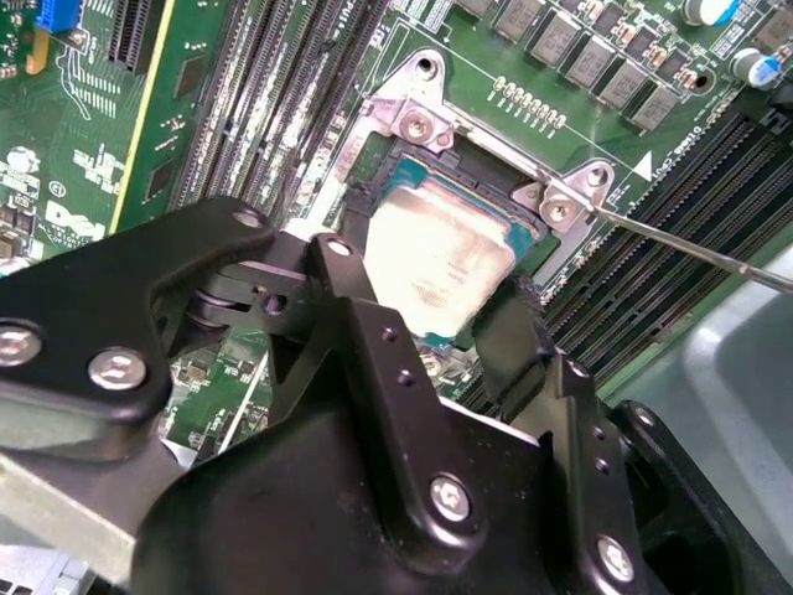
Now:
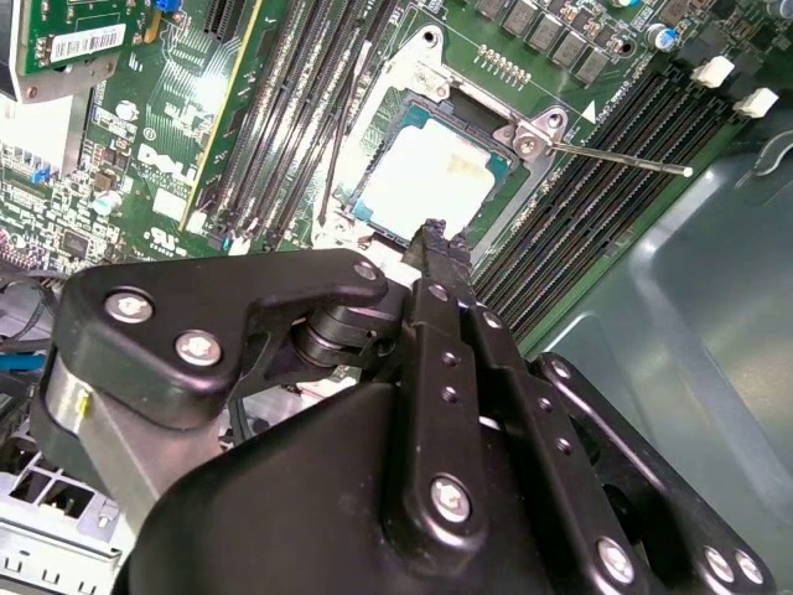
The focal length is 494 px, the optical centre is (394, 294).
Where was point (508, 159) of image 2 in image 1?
[533, 228]
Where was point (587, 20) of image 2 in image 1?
[649, 44]
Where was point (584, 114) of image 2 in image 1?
[636, 169]
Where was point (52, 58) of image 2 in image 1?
out of view
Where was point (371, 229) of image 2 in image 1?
hidden
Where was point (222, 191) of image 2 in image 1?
hidden
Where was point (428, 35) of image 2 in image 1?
[423, 63]
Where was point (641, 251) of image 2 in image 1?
[701, 335]
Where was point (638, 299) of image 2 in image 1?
[702, 409]
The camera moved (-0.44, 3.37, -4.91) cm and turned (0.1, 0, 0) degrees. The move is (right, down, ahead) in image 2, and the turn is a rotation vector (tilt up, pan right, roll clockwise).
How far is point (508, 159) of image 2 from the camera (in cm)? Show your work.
Match in image 1: (533, 228)
Lens distortion: small
Without the rotation = (533, 228) rotated by (-0.1, 0, 0) degrees = (533, 229)
Parallax in y = 229 - 159 = 70 px
Pixels from centre = 229 - 294 = -65 px
Depth = (focal length * move down - pixels from centre * move ahead) / parallax = (494 * 3.37 - (-65) * (-4.91)) / 70 = (1664.78 - 319.15) / 70 = 1345.63 / 70 = 19.2 cm
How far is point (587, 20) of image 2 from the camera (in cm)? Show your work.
Match in image 1: (649, 44)
Lens distortion: small
Without the rotation = (649, 44) rotated by (-0.1, 0, 0) degrees = (649, 45)
Parallax in x = 649 - 587 = 62 px
Pixels from centre = 649 - 394 = 255 px
Depth = (focal length * move right - pixels from centre * move ahead) / parallax = (494 * (-0.44) - 255 * (-4.91)) / 62 = (-217.36 - (-1252.05)) / 62 = 1034.69 / 62 = 16.7 cm
